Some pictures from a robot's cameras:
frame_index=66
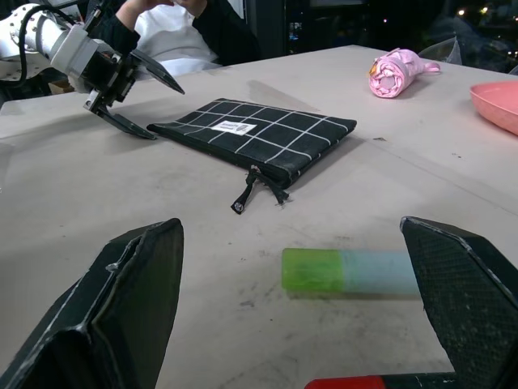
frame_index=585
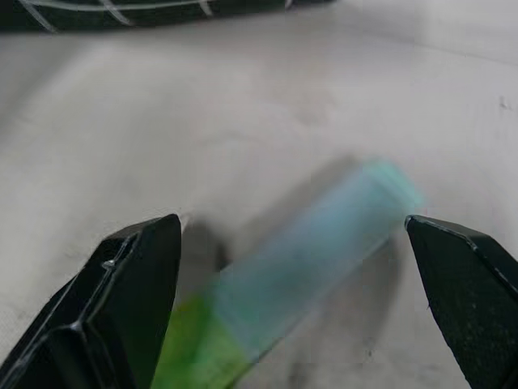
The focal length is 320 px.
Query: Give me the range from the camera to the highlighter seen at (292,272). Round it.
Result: around 4 inches
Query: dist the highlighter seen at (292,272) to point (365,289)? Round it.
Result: around 1 inch
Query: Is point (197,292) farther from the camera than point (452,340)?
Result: yes
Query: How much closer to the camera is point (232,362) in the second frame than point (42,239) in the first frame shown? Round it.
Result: 6 inches
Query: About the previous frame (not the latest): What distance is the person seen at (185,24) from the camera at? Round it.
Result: around 35 inches
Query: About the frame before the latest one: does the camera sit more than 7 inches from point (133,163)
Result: yes
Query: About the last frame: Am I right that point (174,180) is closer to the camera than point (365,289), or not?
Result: no
